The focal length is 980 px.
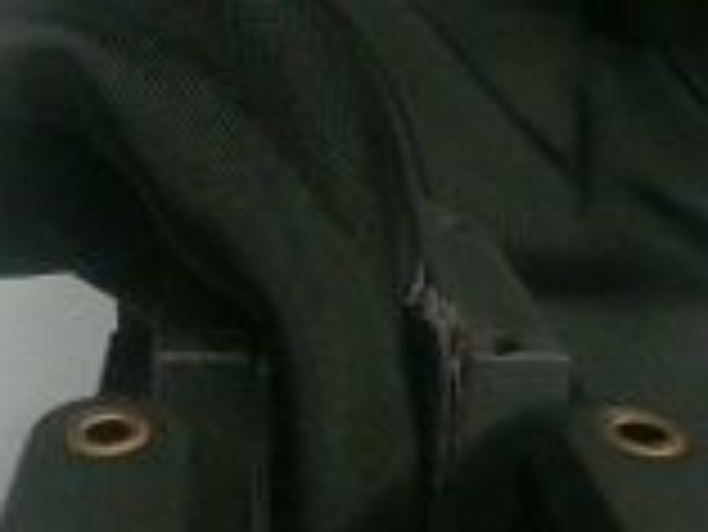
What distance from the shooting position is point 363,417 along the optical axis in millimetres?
86

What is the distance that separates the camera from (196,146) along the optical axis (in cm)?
8.7

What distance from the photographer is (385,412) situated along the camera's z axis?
0.087 metres

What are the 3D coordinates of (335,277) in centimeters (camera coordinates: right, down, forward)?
(-0.2, 0.1, 8.9)

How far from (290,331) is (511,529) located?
0.080ft

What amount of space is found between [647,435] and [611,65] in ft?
0.378

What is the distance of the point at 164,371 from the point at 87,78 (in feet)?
0.091

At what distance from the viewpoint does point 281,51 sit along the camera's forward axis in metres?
0.093

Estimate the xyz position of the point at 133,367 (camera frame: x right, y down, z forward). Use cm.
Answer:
(-2.4, 1.1, 10.2)

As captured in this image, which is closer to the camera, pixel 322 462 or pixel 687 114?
pixel 322 462

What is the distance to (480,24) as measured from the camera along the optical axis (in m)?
0.166

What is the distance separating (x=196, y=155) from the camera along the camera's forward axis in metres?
0.087

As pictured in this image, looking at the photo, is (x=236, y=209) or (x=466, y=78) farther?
(x=466, y=78)

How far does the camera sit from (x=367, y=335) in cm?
8.8

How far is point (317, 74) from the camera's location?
9.4 cm

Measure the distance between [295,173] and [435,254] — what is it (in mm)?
16

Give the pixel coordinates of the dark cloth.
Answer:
(444, 92)

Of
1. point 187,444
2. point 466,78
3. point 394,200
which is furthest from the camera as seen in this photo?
point 466,78
